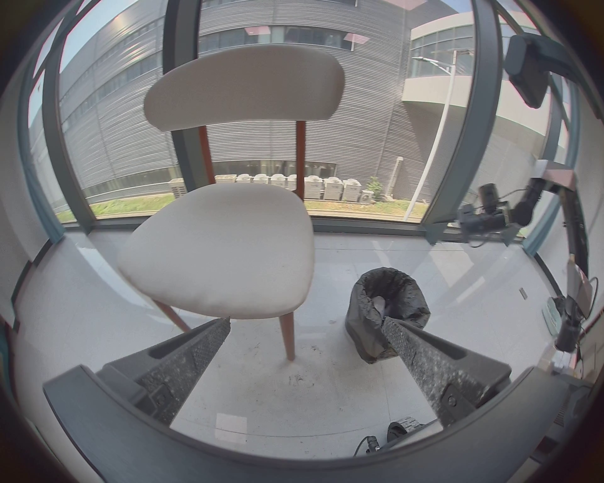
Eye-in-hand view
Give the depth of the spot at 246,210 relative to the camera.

~336mm

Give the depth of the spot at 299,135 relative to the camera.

~384mm

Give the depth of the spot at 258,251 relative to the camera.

~258mm

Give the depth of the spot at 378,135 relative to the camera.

~689mm

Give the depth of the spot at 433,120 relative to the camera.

~591mm

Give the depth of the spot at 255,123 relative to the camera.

~654mm

